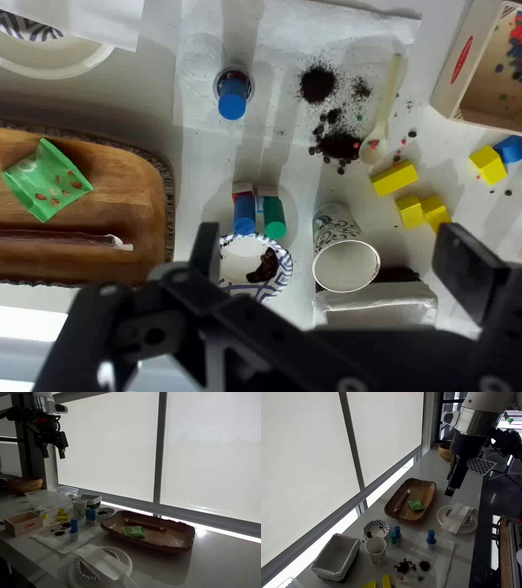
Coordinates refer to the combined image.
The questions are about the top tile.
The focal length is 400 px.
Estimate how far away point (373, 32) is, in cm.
47.8
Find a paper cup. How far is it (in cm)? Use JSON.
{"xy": [336, 227], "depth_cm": 53.2}
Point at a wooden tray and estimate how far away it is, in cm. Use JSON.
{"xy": [127, 197], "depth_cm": 57.8}
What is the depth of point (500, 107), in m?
0.520
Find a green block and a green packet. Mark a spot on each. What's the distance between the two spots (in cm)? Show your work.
Green block: pixel (275, 217), depth ≈ 52.0 cm
Green packet: pixel (45, 180), depth ≈ 53.7 cm
Gap in the image plane ≈ 31.2 cm
Depth gap = 53.7 - 52.0 = 1.7 cm
Straight-line distance = √(gap in the image plane² + depth gap²) = √(31.2² + 1.7²) = 31.2 cm
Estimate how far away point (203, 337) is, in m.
0.095
